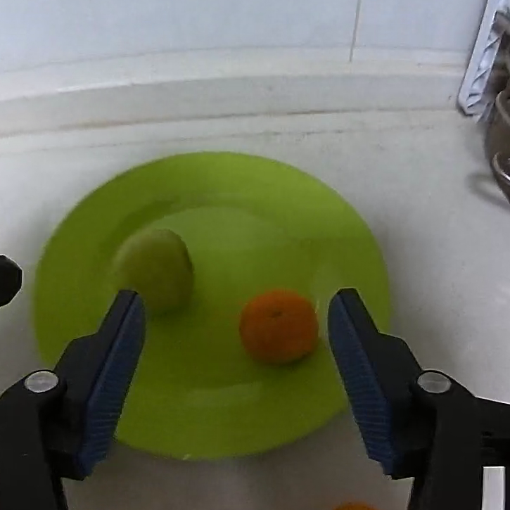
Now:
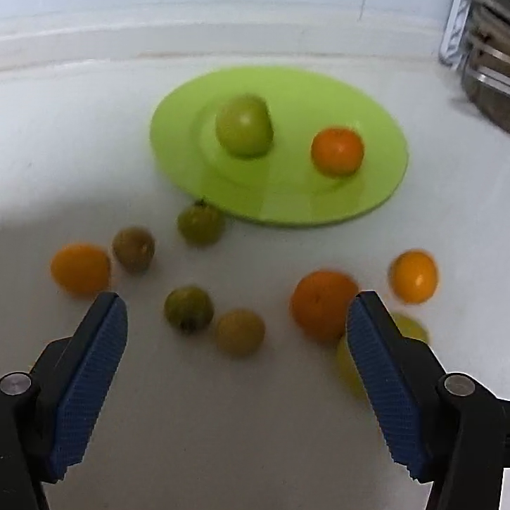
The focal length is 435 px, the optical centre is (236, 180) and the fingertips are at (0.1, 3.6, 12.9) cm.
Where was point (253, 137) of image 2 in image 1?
[165, 293]
